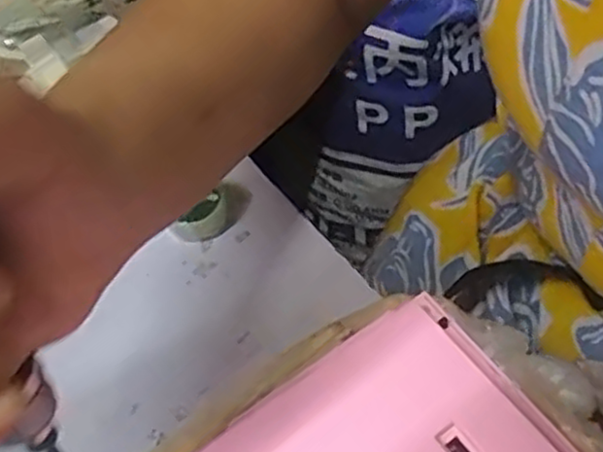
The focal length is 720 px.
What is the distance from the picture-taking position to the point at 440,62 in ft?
2.354

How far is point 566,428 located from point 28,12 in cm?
40.5

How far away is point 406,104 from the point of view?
77.2 cm

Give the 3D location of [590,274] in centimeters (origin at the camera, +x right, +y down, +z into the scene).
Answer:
(13.5, 2.3, 32.7)

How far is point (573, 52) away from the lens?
0.229 metres

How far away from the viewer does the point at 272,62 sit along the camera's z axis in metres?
0.303

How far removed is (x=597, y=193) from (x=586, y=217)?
0.249 feet

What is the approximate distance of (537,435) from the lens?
0.245 meters

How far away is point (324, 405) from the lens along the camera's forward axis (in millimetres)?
254

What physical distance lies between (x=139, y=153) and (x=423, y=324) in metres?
0.124

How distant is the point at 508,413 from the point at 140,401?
0.537 ft

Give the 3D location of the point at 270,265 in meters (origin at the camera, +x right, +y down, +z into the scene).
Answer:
(-0.015, 0.021, 0.365)

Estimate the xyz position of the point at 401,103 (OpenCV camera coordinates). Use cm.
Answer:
(10.8, -12.9, 77.3)

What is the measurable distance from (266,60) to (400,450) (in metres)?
0.162

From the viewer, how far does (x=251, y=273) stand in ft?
1.192

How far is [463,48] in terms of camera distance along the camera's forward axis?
72.3cm

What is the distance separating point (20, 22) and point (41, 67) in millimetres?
53

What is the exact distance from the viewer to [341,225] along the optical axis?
3.187 feet
